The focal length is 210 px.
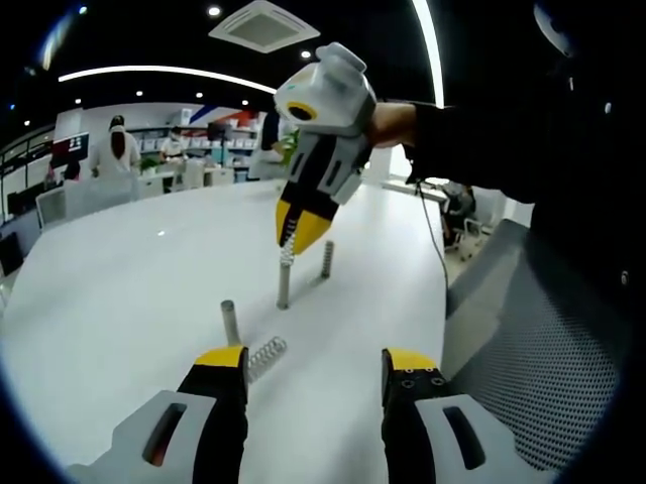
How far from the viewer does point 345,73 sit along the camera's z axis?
123mm

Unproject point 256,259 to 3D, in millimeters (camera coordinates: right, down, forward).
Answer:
(-111, 18, 358)

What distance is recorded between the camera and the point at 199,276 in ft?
0.93

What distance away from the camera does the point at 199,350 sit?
167mm

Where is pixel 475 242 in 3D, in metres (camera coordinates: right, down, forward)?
(2.813, -0.124, 3.157)

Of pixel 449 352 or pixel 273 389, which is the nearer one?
pixel 273 389

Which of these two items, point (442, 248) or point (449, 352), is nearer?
point (449, 352)

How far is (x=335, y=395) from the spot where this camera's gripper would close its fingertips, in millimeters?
72

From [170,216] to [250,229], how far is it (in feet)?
1.02

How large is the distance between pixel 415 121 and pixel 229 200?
772 millimetres

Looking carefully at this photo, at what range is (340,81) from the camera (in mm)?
129

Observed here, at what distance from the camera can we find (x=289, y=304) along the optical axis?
0.855 feet

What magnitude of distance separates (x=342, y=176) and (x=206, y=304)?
0.21 metres

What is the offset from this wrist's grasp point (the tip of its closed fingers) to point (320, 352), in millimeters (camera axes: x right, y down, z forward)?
(-4, 43, 78)

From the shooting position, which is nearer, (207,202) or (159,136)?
(207,202)

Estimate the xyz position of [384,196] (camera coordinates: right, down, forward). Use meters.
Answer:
(0.426, -0.361, 1.378)

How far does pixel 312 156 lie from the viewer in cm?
20.9

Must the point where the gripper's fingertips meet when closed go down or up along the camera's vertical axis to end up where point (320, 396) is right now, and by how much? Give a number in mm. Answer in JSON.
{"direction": "down", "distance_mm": 63}

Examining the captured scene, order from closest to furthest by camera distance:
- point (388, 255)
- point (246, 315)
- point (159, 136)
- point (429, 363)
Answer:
point (429, 363)
point (246, 315)
point (388, 255)
point (159, 136)

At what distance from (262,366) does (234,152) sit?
4.92m

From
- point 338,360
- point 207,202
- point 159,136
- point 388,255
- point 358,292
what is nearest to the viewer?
point 338,360

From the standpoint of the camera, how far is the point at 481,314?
0.22 meters

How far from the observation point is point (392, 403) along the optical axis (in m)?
0.07

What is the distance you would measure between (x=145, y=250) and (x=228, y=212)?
1.099 ft

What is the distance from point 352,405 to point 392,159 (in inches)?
172.74

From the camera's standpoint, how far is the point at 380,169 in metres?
3.81

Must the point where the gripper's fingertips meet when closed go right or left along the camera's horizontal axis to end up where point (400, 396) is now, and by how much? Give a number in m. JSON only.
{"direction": "right", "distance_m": 0.029}
